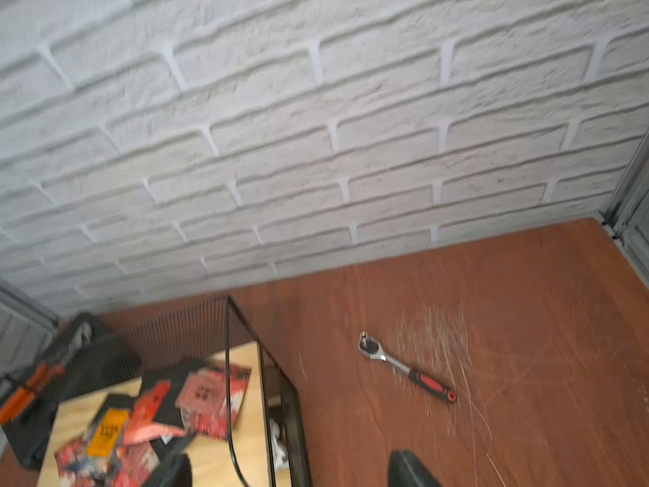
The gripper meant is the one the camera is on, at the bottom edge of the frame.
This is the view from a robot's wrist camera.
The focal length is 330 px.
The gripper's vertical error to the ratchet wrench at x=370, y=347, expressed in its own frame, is 22.2cm down.
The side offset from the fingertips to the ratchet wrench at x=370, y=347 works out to 11.8cm to the right.
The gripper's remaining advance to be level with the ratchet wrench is 36.3cm.
